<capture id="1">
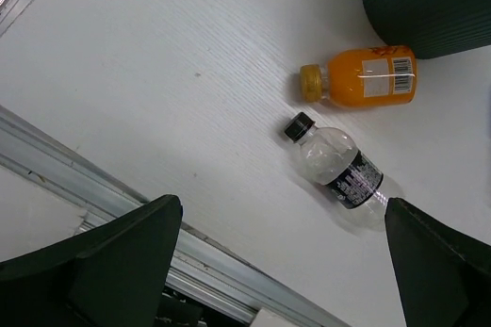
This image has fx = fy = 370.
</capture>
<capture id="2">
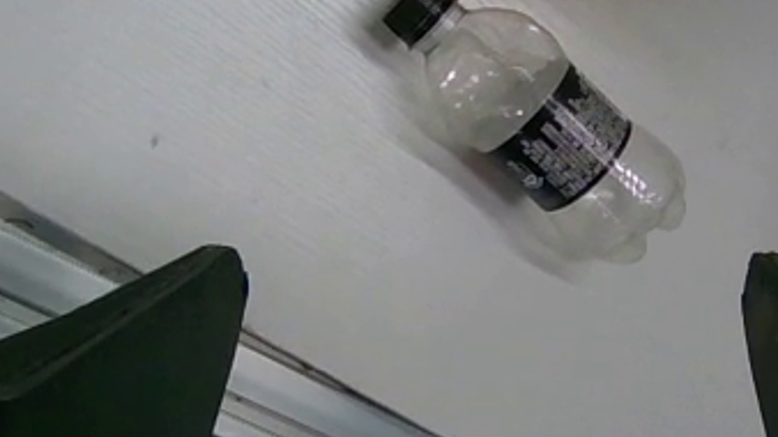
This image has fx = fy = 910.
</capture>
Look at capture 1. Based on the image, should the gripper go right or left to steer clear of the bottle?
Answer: left
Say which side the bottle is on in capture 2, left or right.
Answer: right
